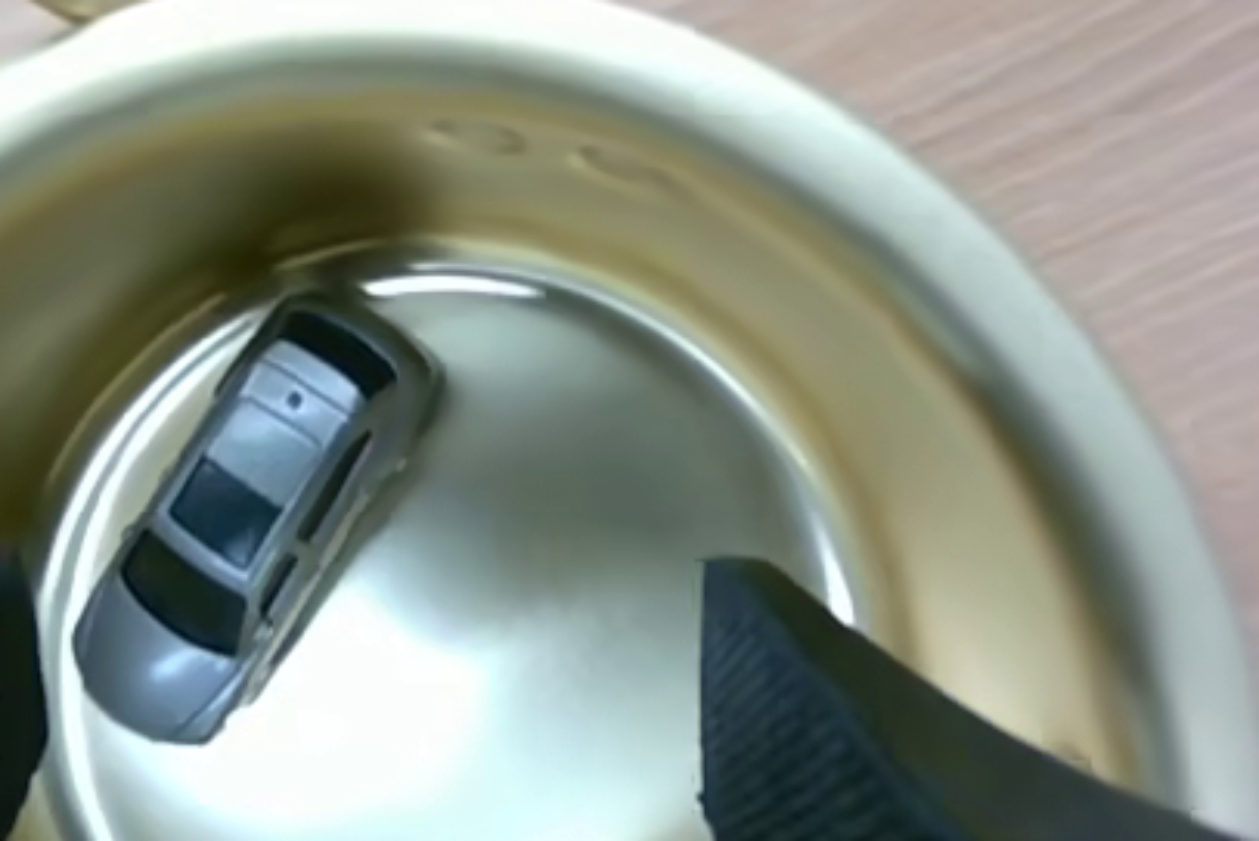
[request] Give me the width of the car, please. (Unit: centimeters) Return JSON.
[reply] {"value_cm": 2.9}
[request] What's the 3D distance the car seen at (209,588) to the round golden metal pot seen at (720,327) (centimeters)? Return JSON.
[reply] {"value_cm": 8.2}
[request] how long is the car actually, not in the image
(Unit: centimeters) Return JSON.
[reply] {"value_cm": 7.2}
